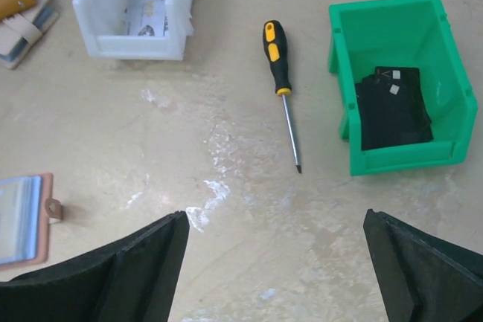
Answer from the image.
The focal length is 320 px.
Along where the gripper points, the separation between its tips and the white bin seen at x=103, y=0 is 13.7 inches.
Only counting the approach direction, the screwdriver seen at x=274, y=36 is forward of the fingertip plane by 12.0 inches.
With respect to the gripper tips, the lateral displacement of the white bin seen at x=103, y=0 is 8.7 inches left.
